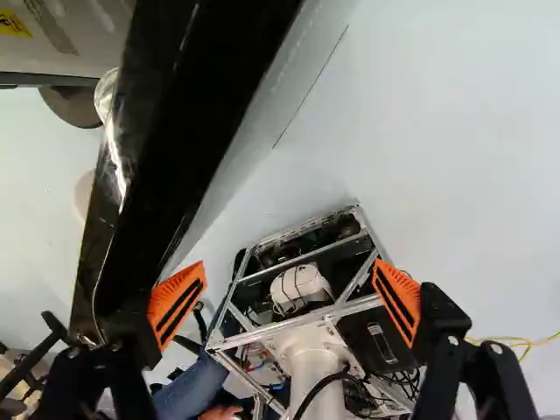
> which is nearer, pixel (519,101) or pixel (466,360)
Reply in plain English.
Between pixel (519,101) and pixel (466,360), the one that comes first in depth is pixel (466,360).
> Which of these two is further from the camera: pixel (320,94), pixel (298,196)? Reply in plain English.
Checking pixel (320,94) against pixel (298,196), the farther from the camera turns out to be pixel (298,196).
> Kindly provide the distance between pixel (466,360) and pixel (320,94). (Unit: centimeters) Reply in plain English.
Measured point to point, pixel (466,360) and pixel (320,94) are 81.8 centimeters apart.
